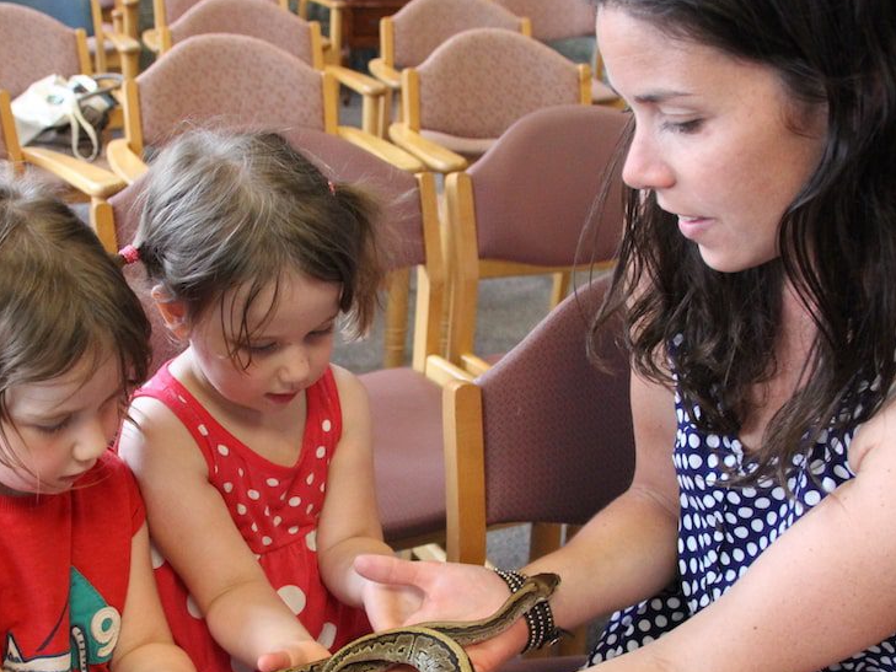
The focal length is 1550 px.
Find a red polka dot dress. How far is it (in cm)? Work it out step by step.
Location: (262, 523)
Edges: (253, 671), (306, 392)
Size in the image = √((306 - 253)² + (671 - 392)²) = 284 px
Real size ≈ 29.0 cm
Distance from the camera = focal length × real size / size in the image = 1550 × 29.0 / 284 = 158.3 cm
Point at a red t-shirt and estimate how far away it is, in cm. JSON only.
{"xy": [19, 623], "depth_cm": 137.2}
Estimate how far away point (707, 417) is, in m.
1.40
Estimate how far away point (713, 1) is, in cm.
116.0
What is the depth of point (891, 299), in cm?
124.2
